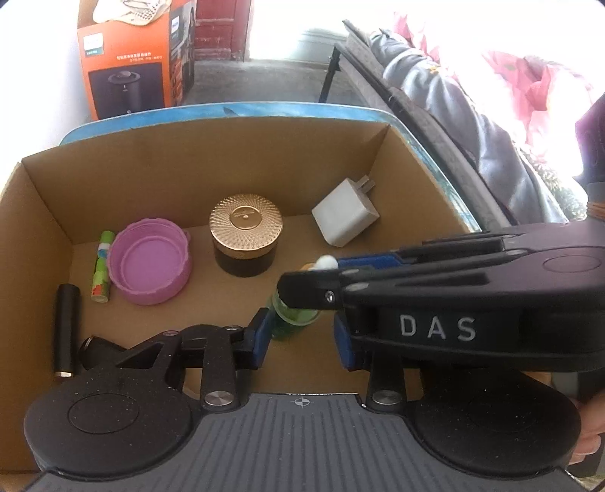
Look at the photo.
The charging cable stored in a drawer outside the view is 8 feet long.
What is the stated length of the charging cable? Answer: 8 feet
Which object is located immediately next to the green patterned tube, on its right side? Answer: The round purple lid-like object
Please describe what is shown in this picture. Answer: A black gripper reaches into an open cardboard box containing several small items, with an orange carton, a red door and pink fabric visible in the background.
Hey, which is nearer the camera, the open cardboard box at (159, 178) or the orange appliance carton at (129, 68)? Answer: the open cardboard box
